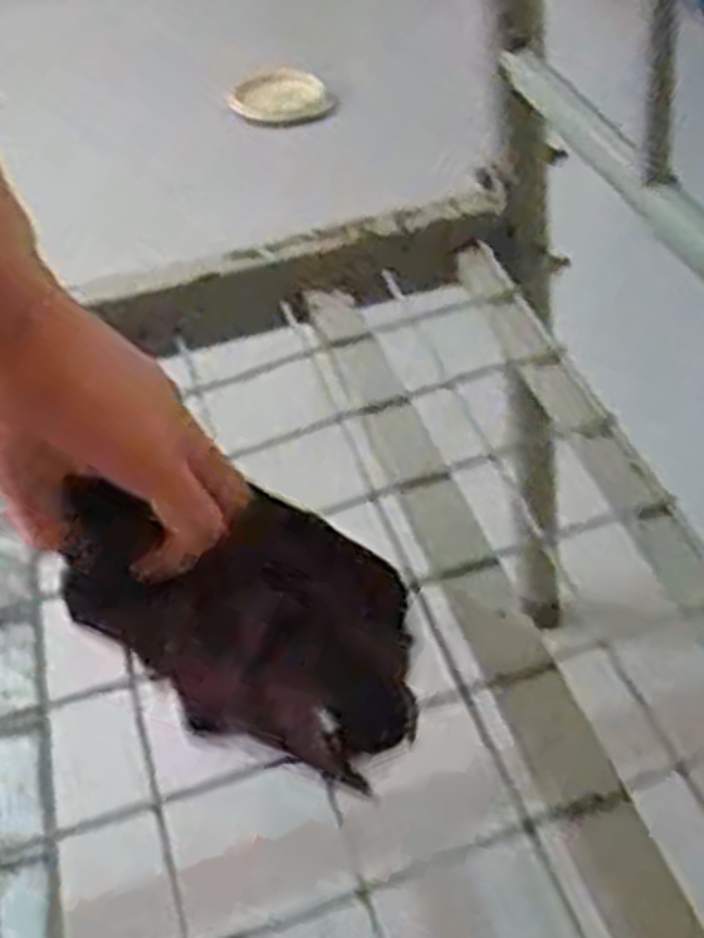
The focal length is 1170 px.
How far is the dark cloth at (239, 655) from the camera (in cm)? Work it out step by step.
Endpoints: (63, 571), (416, 699)
True size ≈ 15.4 cm
Apparent size = √((416 - 63)² + (699 - 571)²) = 375 px
Depth = focal length × true size / apparent size = 1170 × 15.4 / 375 = 48.0 cm
